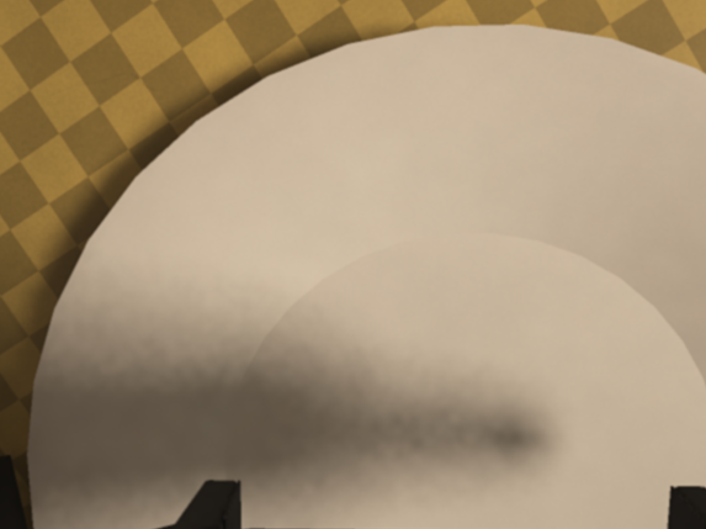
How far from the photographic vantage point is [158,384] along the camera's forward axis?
181 millimetres

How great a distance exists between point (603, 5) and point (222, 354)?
5.06 inches

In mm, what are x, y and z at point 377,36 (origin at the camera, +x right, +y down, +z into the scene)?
(6, -57, 174)

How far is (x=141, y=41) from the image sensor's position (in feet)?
0.58

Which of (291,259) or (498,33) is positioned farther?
(291,259)

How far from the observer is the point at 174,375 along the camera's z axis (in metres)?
0.18

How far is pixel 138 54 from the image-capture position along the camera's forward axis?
17.8 centimetres

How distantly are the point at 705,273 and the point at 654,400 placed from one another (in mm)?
35

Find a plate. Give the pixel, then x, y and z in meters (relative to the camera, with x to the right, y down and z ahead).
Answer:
(415, 301), at (0.016, 0.009, 0.180)

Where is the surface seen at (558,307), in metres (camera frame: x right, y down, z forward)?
(0.052, 0.011, 0.178)

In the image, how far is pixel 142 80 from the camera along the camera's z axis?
17.9 cm

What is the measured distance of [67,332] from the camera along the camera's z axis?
0.575 ft

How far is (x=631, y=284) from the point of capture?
176 millimetres

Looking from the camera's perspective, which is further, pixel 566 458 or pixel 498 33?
pixel 566 458

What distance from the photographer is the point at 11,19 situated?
179mm

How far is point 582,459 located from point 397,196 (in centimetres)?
8.4

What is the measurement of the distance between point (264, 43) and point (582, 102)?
0.08m
